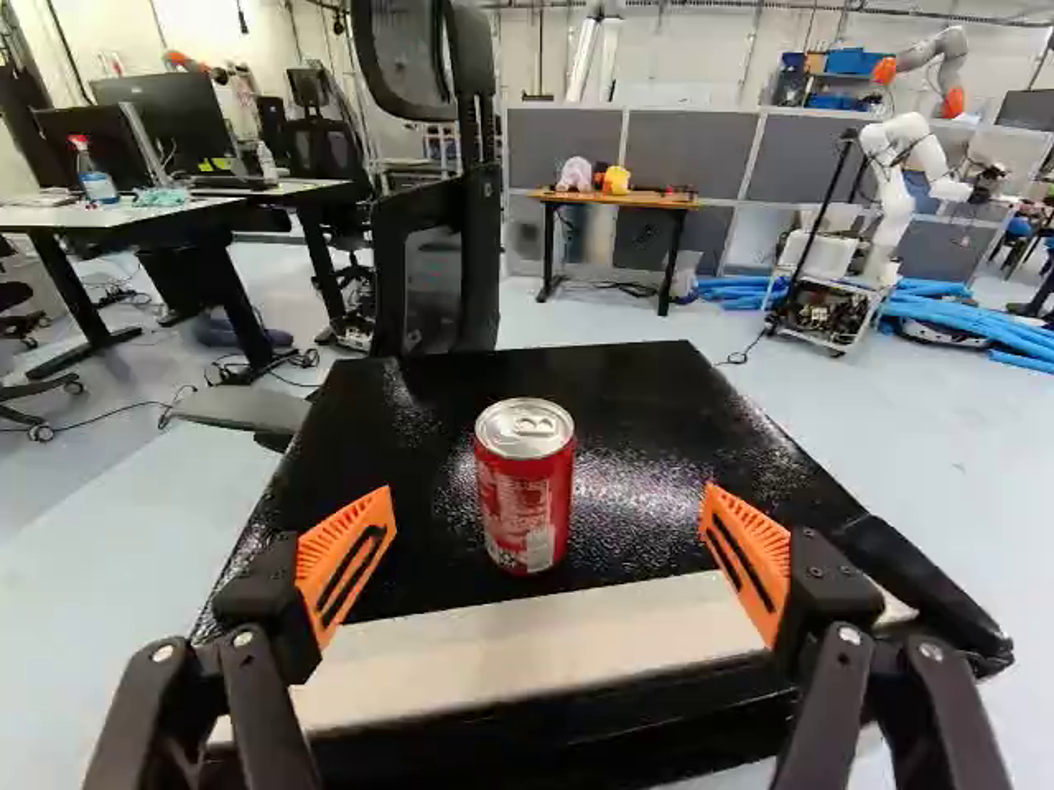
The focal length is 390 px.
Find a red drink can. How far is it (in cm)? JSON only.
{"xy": [522, 496], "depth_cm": 22.0}
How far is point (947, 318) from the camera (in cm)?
242.0
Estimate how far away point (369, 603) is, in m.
0.241
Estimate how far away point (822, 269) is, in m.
2.253
